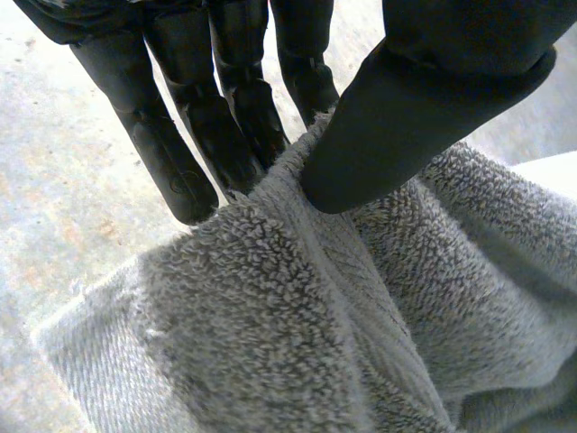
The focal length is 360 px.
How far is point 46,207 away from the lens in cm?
63.3

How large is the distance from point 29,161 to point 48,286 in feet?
0.747

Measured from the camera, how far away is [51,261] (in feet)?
2.067

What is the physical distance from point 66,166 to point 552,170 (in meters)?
0.987

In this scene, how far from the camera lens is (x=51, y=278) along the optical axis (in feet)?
2.061

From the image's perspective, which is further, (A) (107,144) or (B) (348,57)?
(B) (348,57)

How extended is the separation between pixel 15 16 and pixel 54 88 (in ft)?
0.468

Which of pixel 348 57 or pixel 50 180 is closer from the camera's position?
pixel 50 180

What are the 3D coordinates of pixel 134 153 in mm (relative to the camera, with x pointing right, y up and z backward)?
(-300, 128, -684)

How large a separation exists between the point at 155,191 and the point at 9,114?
0.920 ft

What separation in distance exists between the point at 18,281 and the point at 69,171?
0.695 ft

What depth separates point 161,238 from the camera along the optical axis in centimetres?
68.9

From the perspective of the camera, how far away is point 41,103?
0.642 metres

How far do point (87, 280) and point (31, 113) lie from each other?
1.050 ft

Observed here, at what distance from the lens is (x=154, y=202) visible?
0.689 metres

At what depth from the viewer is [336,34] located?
836 millimetres

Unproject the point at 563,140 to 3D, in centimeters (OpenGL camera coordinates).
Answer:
(80.9, 23.4, -103.6)

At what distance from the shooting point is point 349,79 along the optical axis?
2.749 ft

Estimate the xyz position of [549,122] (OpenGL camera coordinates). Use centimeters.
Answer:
(76.1, 28.5, -102.6)

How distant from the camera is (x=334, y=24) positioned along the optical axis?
0.835 m
